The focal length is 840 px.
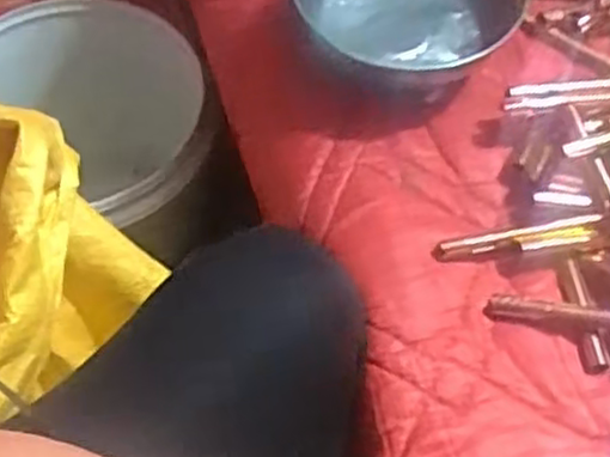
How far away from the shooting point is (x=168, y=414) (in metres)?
0.465

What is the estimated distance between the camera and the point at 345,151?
0.506 m

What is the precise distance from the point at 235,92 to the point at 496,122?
199mm

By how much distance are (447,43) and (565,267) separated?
16.5 cm

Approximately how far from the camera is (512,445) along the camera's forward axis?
41.4cm

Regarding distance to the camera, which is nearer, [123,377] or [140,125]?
[123,377]

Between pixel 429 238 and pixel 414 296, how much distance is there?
3.7 cm

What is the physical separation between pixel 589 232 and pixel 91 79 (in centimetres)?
60.5

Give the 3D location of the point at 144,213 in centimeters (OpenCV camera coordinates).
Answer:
(-13.9, -1.3, 71.5)

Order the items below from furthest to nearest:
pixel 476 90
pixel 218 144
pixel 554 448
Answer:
pixel 218 144 → pixel 476 90 → pixel 554 448

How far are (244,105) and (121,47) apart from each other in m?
0.335

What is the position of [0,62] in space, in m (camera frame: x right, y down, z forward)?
(-0.323, -0.176, 0.857)

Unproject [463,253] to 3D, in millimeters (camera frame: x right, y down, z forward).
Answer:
(85, 13, 466)

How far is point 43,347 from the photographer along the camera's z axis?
0.498 metres

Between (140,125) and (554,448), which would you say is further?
(140,125)

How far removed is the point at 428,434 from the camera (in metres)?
0.415

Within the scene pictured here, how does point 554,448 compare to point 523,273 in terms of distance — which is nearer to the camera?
point 554,448

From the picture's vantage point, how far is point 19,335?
1.530 feet

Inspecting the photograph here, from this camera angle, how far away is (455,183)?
0.496m

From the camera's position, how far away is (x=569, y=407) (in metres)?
0.428

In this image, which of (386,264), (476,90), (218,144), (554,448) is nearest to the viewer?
(554,448)

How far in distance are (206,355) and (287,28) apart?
243 millimetres

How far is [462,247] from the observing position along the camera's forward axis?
46.7 centimetres
